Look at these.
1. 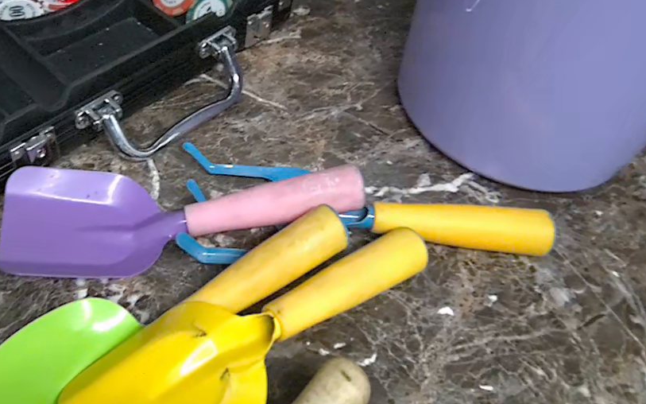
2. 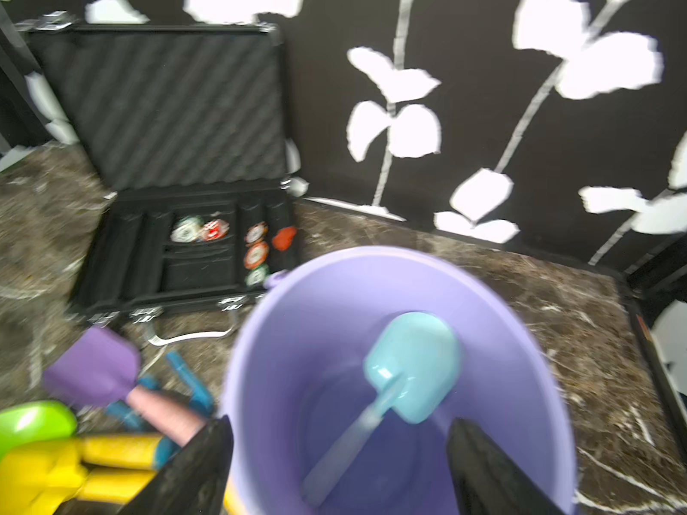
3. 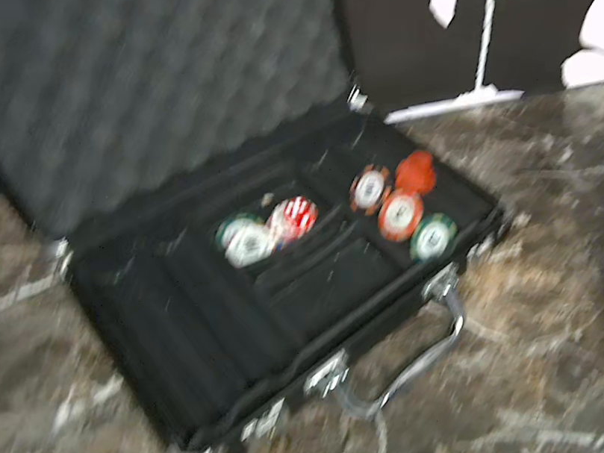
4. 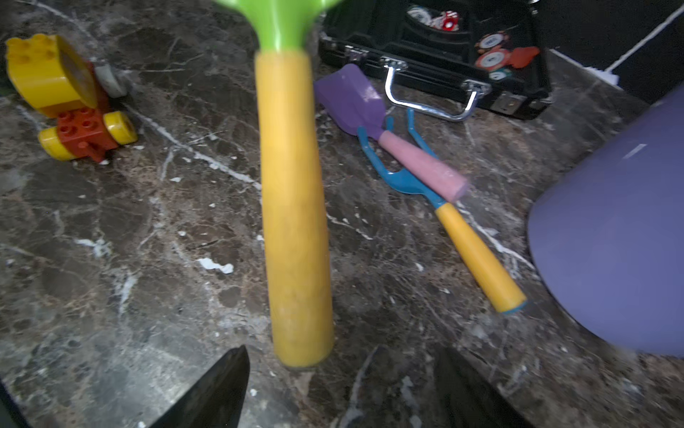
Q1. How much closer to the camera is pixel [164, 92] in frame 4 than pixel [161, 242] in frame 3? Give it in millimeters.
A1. 181 millimetres

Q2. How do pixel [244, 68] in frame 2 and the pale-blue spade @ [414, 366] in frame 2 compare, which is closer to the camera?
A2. The pale-blue spade @ [414, 366] in frame 2

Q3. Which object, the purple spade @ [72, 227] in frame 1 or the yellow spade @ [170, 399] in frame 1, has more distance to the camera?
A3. The purple spade

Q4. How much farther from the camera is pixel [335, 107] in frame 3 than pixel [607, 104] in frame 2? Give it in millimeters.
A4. 141 millimetres

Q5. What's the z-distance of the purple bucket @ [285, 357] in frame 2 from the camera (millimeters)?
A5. 248 millimetres

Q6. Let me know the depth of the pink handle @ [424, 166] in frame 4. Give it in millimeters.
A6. 234 millimetres

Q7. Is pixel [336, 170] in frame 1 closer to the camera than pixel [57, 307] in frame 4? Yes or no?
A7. No

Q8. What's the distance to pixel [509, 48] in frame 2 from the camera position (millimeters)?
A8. 353 millimetres

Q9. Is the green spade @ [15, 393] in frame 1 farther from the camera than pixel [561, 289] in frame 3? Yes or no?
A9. No

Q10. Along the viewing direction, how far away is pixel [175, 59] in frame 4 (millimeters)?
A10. 293 millimetres

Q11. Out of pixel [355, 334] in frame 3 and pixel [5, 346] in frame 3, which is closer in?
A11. Pixel [355, 334] in frame 3

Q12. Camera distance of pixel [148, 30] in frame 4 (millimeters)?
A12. 307 millimetres

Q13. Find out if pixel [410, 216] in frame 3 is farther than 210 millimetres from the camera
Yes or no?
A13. Yes

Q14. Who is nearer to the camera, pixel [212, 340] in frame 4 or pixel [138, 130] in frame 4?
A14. Pixel [212, 340] in frame 4

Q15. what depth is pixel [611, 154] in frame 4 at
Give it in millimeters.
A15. 177 millimetres

